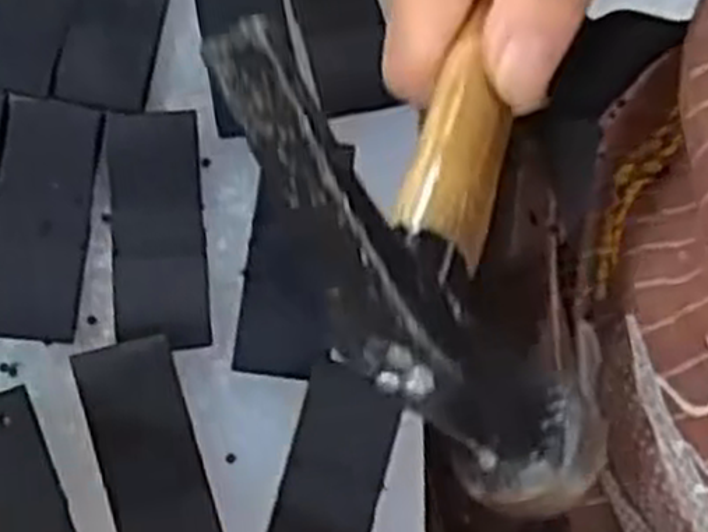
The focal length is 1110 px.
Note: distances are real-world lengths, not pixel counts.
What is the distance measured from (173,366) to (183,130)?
6.7 centimetres

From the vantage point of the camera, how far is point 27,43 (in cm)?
30.6

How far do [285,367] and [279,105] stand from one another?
0.098 m

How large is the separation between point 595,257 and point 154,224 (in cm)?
12.6

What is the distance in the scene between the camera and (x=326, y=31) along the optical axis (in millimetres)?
320

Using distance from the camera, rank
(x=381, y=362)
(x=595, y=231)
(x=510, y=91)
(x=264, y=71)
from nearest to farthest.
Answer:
(x=264, y=71) < (x=381, y=362) < (x=510, y=91) < (x=595, y=231)

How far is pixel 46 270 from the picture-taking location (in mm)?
288

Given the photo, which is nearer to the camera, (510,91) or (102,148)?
(510,91)

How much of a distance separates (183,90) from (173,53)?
1.3cm

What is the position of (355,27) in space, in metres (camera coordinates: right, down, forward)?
(0.000, -0.069, 0.322)

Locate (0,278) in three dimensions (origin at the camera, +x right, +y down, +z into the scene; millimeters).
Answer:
(-92, 3, 287)

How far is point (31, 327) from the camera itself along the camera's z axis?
0.931 ft

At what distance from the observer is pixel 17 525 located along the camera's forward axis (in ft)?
0.875

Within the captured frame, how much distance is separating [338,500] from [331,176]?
10.0 centimetres

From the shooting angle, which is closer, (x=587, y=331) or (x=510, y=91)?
(x=510, y=91)

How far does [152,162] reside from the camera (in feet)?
0.990

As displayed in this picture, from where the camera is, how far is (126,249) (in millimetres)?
295

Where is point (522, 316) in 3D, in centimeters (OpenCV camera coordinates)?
(5.4, 1.6, 35.8)

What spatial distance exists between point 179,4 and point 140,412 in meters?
0.122

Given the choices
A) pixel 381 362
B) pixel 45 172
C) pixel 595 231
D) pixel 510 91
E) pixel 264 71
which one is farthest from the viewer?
pixel 595 231

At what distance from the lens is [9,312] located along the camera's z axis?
0.284 meters

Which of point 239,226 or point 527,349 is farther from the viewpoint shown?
point 527,349

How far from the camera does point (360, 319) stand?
0.746 ft
